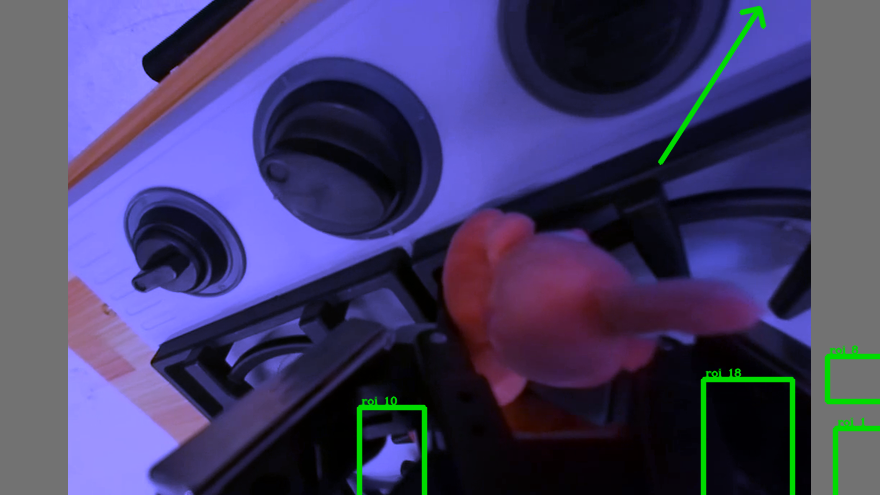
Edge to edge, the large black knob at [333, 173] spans 4.5 cm.
